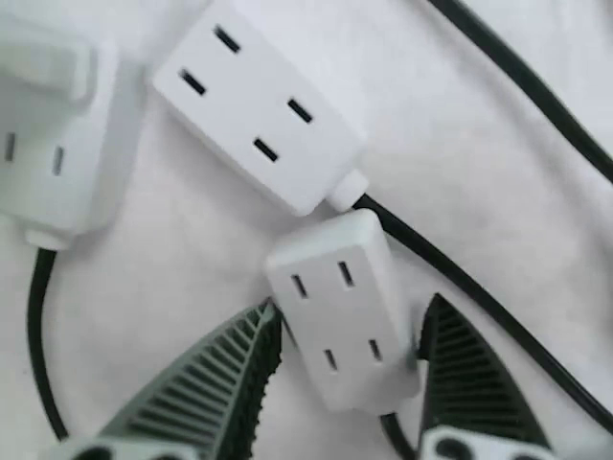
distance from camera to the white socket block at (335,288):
10.0 cm.
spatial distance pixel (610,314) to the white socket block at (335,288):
7.5 cm.
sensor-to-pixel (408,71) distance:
9.9 cm.
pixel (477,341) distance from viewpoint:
9.3 cm.
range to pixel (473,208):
10.8 cm.
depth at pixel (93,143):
9.8 cm.
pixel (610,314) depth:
11.3 cm.
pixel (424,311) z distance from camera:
11.8 cm.
